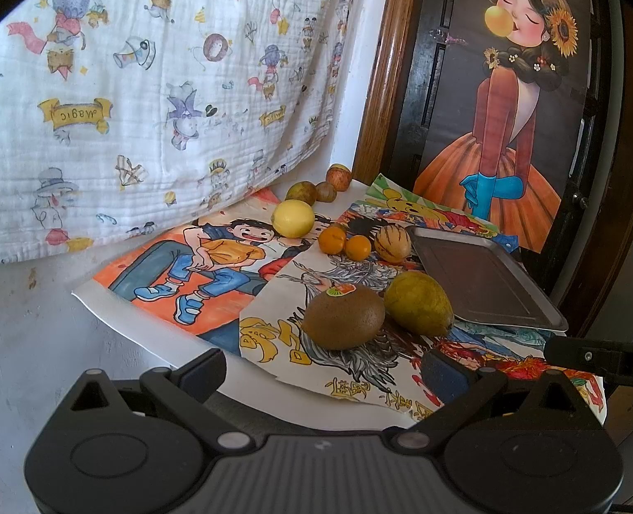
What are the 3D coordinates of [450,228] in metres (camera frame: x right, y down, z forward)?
(0.271, -0.060, 0.580)

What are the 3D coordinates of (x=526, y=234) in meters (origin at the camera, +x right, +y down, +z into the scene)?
(0.801, -0.101, 0.971)

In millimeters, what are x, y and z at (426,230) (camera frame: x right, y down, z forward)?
(204, -51, 546)

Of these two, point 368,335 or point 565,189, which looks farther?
point 565,189

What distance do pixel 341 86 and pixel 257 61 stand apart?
460 mm

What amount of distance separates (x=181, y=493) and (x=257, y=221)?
43.8cm

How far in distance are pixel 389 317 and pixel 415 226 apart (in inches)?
12.18

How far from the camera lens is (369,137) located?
0.789 meters

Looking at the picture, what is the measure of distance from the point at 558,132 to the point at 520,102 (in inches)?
7.45

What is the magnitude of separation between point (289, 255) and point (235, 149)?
0.513ft

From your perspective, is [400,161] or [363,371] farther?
[400,161]

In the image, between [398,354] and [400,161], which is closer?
[398,354]

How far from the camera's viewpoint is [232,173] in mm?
392

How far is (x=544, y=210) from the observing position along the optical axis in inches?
36.19

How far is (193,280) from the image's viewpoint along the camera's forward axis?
0.917ft

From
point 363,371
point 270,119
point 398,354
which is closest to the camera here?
point 363,371

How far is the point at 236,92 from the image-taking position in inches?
12.96

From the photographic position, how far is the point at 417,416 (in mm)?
179

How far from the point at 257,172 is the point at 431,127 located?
734 mm

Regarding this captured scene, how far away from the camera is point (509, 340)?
0.283 metres

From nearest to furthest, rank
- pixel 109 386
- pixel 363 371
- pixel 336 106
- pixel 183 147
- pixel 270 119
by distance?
1. pixel 109 386
2. pixel 363 371
3. pixel 183 147
4. pixel 270 119
5. pixel 336 106

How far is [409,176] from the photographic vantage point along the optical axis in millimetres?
1005

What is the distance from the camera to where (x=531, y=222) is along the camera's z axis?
95.0 cm
